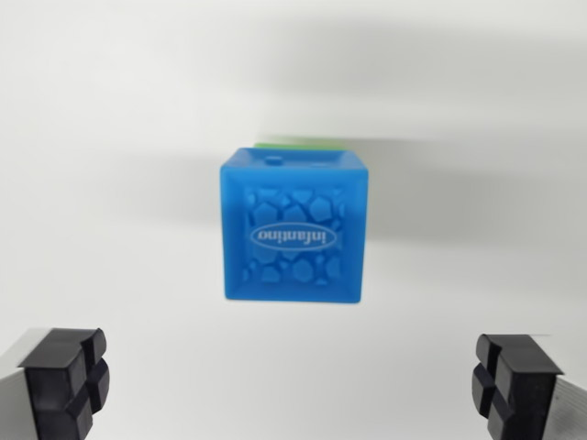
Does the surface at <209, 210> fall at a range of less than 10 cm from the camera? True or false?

False.

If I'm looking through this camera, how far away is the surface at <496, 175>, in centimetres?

27.1

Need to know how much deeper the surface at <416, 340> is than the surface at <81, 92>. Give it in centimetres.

4.3

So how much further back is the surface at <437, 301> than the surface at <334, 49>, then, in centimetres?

4.2

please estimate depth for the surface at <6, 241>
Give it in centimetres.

28.6

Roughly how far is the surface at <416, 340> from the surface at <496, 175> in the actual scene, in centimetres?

11.5

